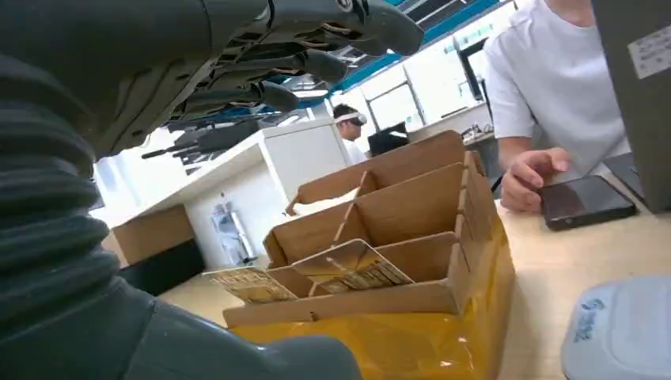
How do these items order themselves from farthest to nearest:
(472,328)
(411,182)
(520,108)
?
(520,108) > (411,182) > (472,328)

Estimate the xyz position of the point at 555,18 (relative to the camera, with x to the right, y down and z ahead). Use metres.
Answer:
(0.411, -0.345, 0.655)

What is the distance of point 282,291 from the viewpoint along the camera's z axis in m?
0.237

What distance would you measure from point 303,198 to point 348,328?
22.8 cm

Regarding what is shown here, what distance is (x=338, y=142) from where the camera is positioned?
76.5 cm

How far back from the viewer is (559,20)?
653 mm

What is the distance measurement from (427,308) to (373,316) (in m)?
0.037

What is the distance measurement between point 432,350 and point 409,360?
0.017 m

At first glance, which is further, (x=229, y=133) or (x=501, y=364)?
(x=229, y=133)

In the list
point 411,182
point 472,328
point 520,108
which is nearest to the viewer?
point 472,328

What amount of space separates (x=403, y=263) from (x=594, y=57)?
0.673m

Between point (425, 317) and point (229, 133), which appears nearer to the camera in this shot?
point (425, 317)

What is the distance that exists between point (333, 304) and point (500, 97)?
69.7cm

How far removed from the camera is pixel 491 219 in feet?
0.866

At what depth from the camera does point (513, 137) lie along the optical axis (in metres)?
0.735

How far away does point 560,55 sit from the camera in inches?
26.05

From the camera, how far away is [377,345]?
201 millimetres

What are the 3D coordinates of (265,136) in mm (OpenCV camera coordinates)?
(-147, -112, 640)

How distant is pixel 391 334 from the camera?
0.193 m

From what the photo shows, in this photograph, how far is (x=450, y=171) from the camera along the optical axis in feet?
0.867

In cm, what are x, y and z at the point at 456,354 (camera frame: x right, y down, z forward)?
(5.6, 7.9, 16.9)
